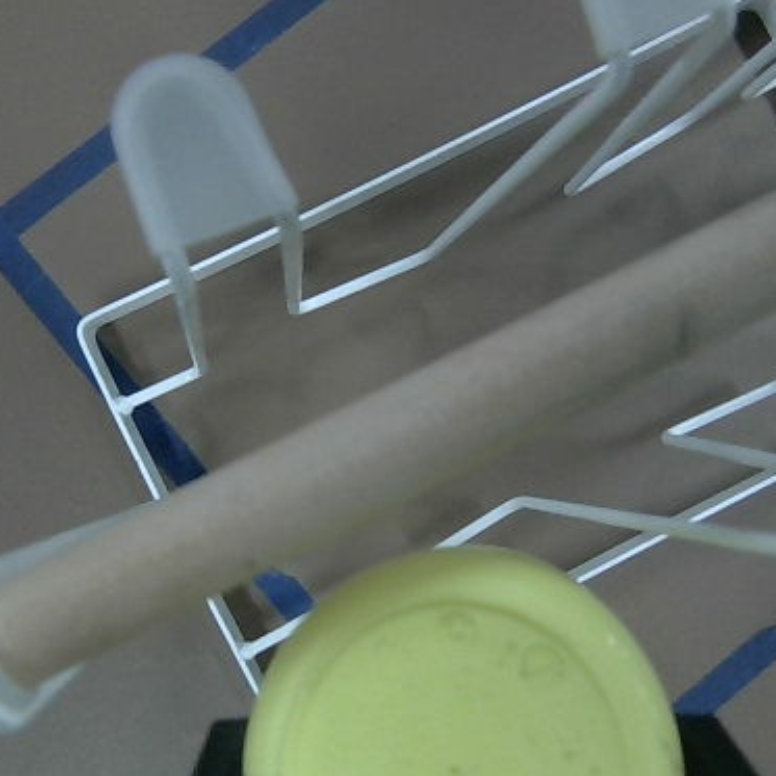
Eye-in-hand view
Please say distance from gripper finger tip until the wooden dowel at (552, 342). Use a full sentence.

The straight-line distance between the gripper tips and the wooden dowel at (552, 342) is 0.083 metres.

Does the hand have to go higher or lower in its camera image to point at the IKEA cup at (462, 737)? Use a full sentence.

Aiming the end effector at the IKEA cup at (462, 737) requires, in the camera image, a move up.

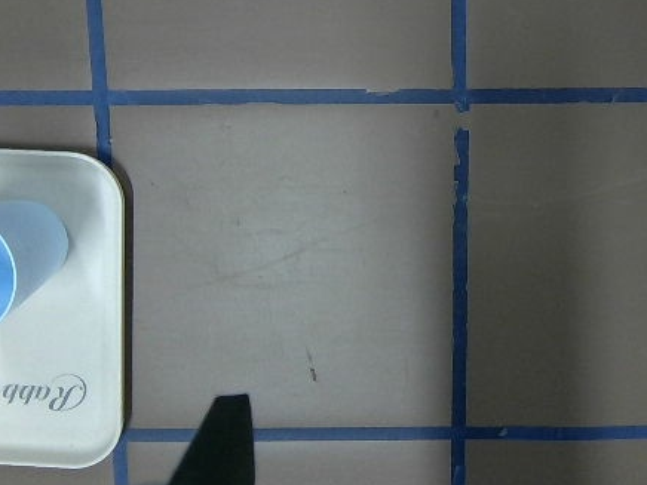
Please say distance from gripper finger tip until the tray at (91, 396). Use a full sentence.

The straight-line distance between the gripper tips and the tray at (91, 396) is 0.412 metres.

